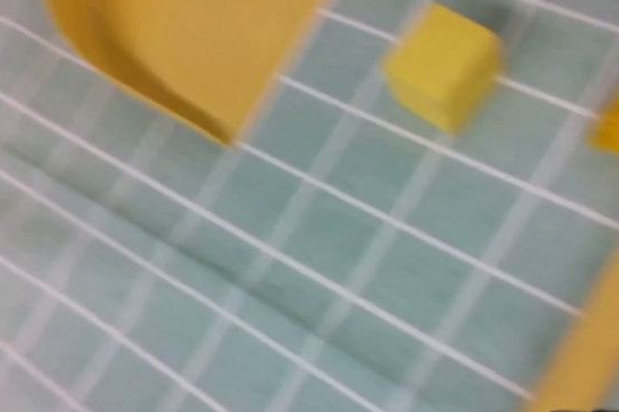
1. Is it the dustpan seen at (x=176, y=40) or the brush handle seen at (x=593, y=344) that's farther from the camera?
The dustpan.
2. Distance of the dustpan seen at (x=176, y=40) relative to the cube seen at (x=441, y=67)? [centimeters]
16.1 centimeters.
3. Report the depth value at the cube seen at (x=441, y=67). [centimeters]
28.2 centimeters.
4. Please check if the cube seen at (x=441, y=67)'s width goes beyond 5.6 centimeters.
No.
